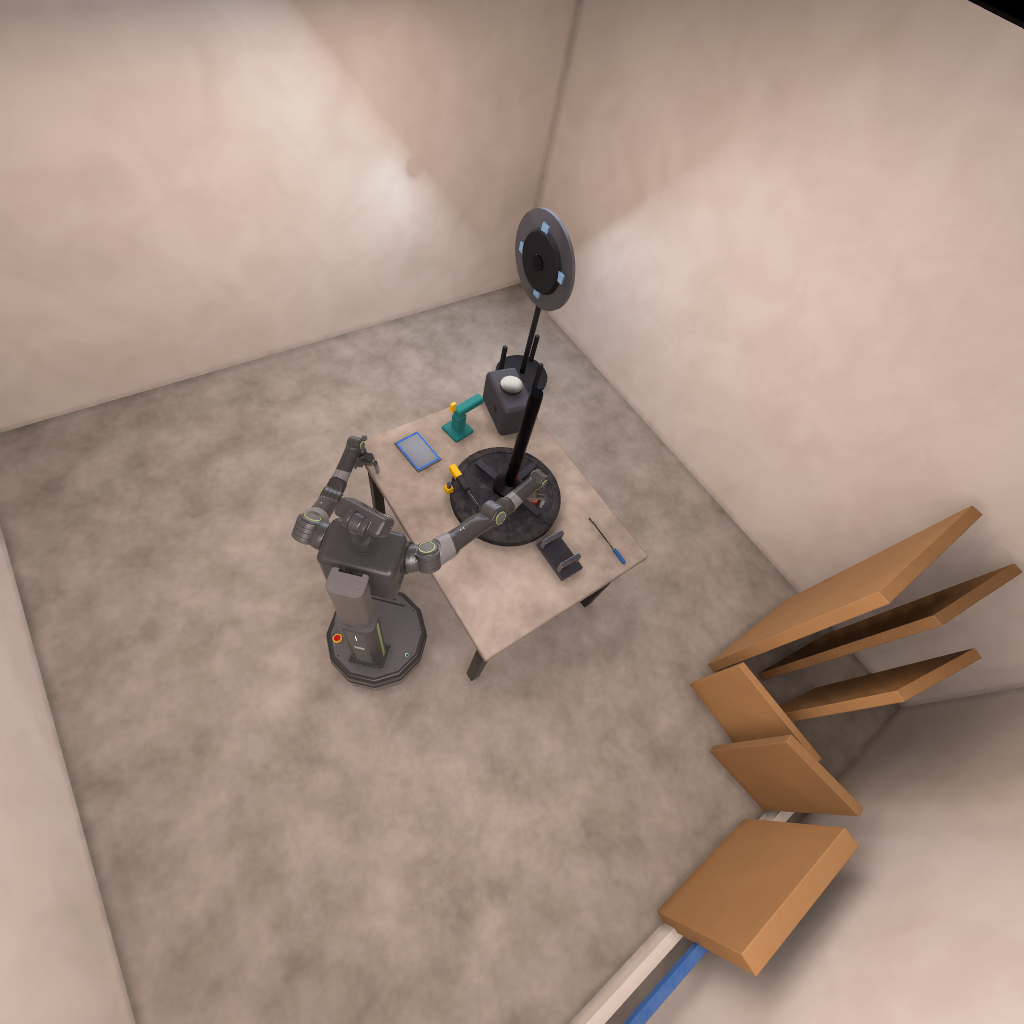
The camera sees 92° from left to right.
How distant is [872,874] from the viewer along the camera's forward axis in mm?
2078

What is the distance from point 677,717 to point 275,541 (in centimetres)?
267.6

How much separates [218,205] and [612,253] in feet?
8.362

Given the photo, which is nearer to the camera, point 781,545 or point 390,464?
point 390,464

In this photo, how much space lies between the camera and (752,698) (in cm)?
260.2

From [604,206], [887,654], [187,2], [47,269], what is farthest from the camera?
[604,206]

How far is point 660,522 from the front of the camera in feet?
11.845

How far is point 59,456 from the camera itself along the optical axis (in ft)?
10.100

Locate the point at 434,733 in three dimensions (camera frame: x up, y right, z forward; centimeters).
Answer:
(-120.8, -42.3, 267.8)

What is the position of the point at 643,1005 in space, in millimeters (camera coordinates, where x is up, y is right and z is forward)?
(-2031, 541, 2021)

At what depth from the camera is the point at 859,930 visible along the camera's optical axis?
6.125 feet

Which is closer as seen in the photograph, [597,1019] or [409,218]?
[597,1019]

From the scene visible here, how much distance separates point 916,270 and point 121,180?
12.588ft

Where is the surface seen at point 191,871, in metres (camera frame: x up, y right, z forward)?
(-1.636, -1.458, 2.234)

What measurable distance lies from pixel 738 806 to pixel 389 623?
2.206 metres

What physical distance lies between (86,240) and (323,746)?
2924 mm

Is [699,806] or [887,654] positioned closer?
[699,806]

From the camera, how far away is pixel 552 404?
13.109 feet

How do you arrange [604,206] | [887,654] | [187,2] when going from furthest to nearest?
[604,206] → [887,654] → [187,2]

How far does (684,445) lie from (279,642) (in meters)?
3.121

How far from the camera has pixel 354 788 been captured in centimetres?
249.4

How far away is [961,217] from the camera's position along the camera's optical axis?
202.8 cm

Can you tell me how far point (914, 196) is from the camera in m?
2.120
